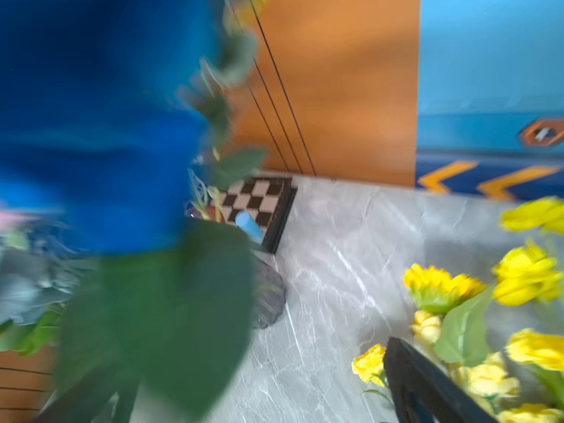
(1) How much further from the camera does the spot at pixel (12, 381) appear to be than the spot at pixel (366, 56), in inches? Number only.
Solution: 6.7
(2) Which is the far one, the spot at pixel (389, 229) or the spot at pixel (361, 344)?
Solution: spot at pixel (389, 229)
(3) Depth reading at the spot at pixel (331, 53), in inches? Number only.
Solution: 13.9
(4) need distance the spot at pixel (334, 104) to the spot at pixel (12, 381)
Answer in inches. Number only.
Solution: 33.6
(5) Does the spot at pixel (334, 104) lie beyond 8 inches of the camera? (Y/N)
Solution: Y
